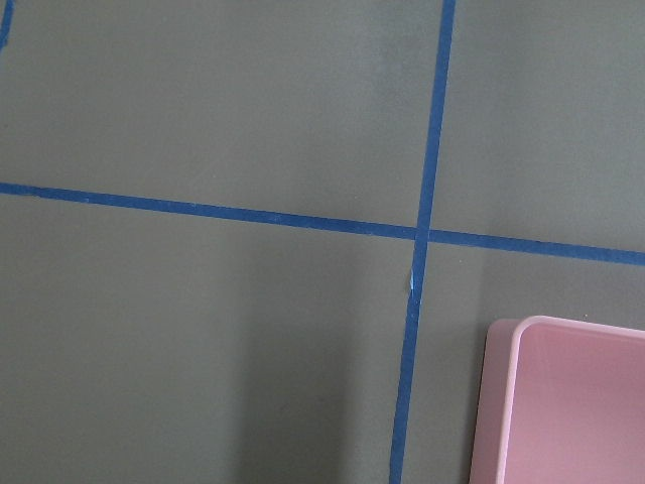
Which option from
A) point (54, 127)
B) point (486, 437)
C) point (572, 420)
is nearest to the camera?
point (486, 437)

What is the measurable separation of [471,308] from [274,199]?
0.18 m

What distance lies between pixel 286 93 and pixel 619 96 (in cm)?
26.4

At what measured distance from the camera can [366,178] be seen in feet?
1.25

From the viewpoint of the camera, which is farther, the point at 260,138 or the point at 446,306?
the point at 260,138

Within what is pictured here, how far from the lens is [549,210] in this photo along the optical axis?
0.36 m

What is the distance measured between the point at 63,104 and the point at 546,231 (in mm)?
427

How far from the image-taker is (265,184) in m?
0.39

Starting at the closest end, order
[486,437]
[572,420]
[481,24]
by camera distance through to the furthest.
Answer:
[486,437] < [572,420] < [481,24]

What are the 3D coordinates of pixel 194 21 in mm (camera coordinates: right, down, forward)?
(-114, -193, 411)

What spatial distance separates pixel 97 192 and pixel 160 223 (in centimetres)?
6.6

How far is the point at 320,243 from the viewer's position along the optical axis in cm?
38.0

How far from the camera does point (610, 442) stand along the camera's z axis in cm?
34.0

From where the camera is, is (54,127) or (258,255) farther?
(54,127)

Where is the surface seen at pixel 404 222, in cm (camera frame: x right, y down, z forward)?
(6.5, -1.5, 37.3)

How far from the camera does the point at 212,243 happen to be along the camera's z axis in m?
0.39

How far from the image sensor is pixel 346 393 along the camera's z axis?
14.48 inches

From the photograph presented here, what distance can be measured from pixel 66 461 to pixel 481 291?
367mm

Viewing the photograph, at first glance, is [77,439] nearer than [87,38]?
Yes

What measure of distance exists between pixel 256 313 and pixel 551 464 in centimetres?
25.1

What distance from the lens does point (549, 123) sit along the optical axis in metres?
0.37

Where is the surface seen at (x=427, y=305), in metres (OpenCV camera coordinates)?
(0.082, 0.051, 0.366)

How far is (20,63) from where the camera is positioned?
0.43 m
